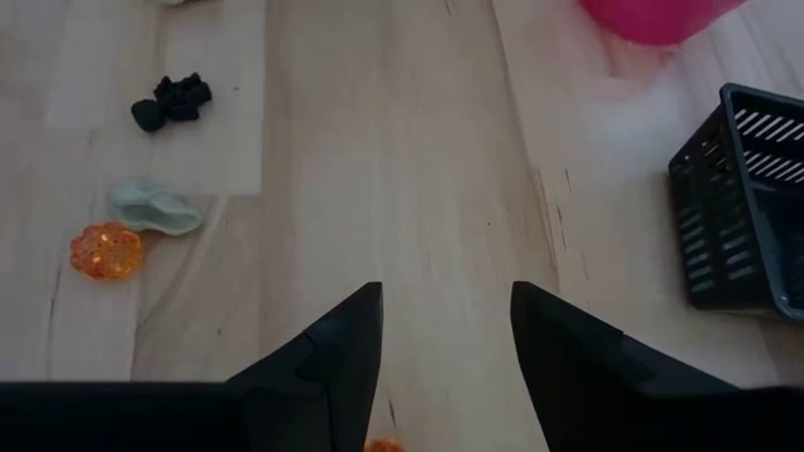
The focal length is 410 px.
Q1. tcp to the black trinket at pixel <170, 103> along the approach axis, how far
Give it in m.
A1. 0.098m.

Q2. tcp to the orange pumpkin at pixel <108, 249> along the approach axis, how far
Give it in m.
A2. 0.049m.

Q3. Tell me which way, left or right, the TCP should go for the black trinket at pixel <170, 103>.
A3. Left.

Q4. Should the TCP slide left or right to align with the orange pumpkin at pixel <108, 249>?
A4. Left.

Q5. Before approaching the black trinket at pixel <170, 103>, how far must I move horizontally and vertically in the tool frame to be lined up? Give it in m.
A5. 0.119m left, then 0.043m up.

